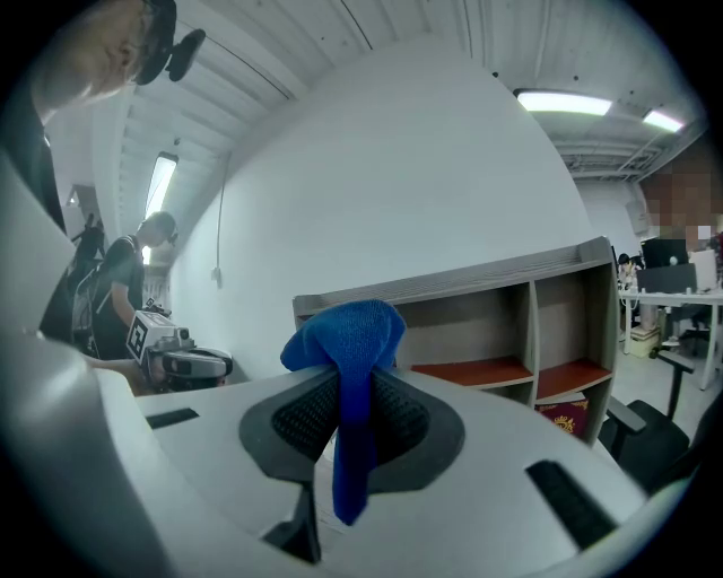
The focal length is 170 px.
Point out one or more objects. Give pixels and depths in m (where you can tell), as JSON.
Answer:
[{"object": "cloth", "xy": [353, 338], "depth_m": 0.110}, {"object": "shelf", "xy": [510, 329], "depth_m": 0.381}, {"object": "red book", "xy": [563, 418]}]

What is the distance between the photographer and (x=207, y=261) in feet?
4.22

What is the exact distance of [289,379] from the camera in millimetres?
81

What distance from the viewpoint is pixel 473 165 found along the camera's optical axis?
0.42 m

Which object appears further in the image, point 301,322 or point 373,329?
point 301,322

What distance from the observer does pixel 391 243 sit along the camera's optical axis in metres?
0.54

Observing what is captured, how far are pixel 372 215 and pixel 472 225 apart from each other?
32.9 cm

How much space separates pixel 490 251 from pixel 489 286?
17.3cm

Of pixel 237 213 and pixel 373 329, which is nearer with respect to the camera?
pixel 373 329

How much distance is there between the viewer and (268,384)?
0.07m

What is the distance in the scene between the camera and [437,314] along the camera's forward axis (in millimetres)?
471

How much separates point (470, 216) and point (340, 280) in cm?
48.1

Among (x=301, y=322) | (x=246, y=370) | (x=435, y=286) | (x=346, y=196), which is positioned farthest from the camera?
(x=246, y=370)

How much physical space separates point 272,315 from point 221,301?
67.5cm

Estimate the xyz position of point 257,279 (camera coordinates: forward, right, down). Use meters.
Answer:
(0.871, -0.584, -0.033)

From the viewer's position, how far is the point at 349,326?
0.11m

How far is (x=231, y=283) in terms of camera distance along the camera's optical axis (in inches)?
40.18

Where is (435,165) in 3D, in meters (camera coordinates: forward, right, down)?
(0.477, 0.249, -0.403)
